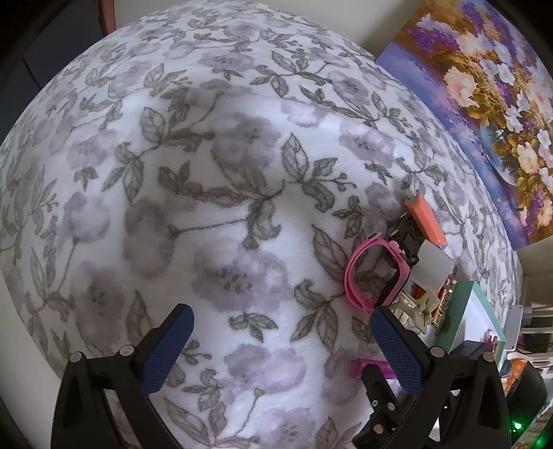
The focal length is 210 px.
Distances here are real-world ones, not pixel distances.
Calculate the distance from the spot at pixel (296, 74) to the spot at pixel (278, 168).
15.5 centimetres
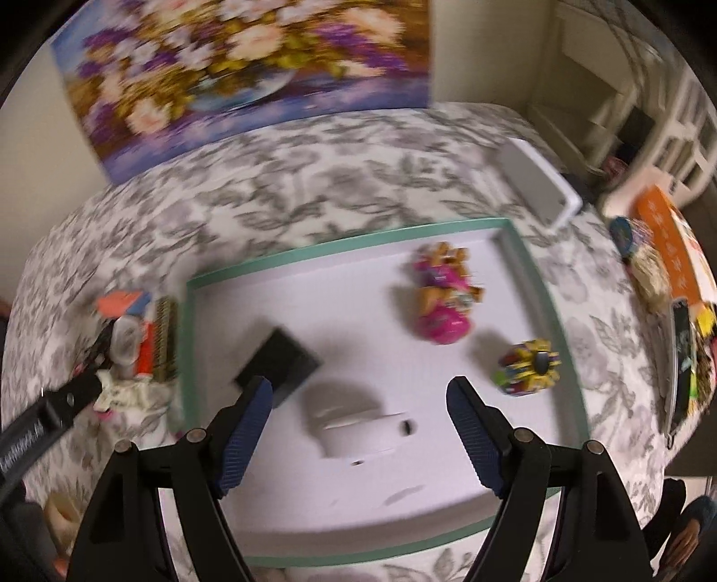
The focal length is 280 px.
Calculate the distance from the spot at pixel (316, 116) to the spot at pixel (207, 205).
21.2 centimetres
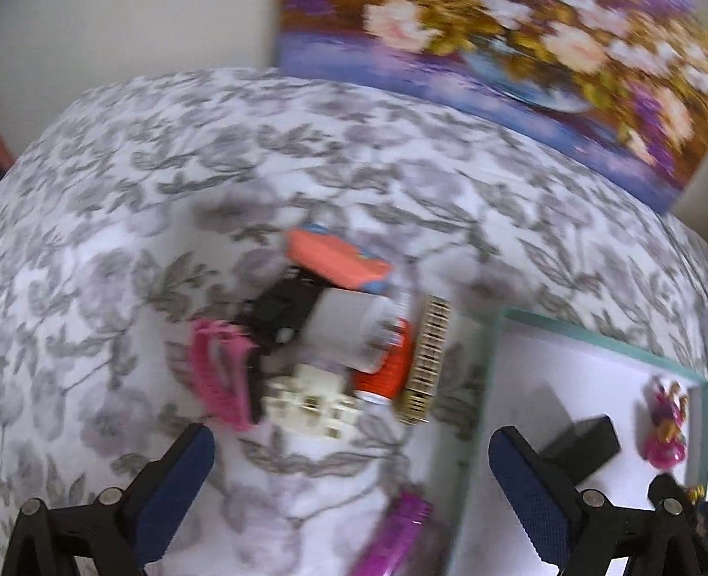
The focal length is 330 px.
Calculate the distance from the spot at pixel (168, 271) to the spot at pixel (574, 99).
46.7 centimetres
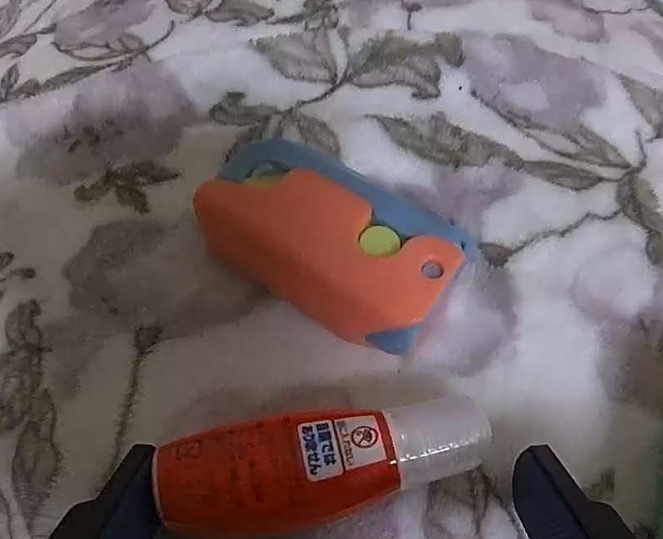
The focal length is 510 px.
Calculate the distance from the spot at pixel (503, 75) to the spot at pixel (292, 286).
11.9 centimetres
